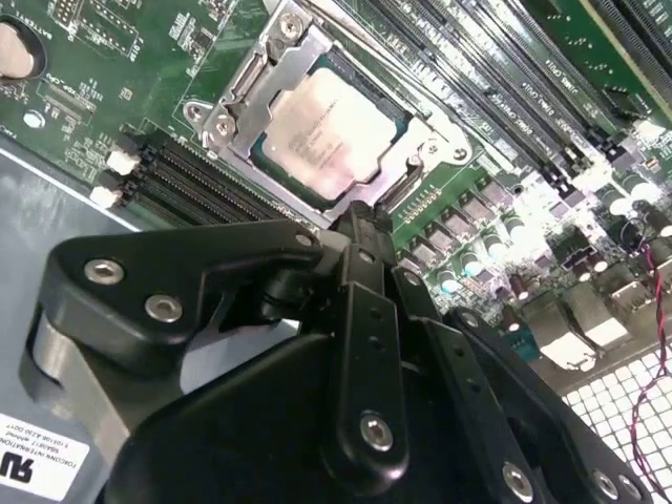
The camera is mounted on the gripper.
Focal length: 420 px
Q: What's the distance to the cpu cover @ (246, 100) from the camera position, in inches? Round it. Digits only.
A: 6
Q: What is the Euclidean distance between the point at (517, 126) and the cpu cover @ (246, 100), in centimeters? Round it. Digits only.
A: 11
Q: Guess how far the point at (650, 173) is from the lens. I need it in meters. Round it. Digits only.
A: 0.17
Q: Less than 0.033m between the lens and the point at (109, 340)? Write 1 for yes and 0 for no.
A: 0
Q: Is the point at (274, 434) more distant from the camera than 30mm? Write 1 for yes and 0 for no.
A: 1
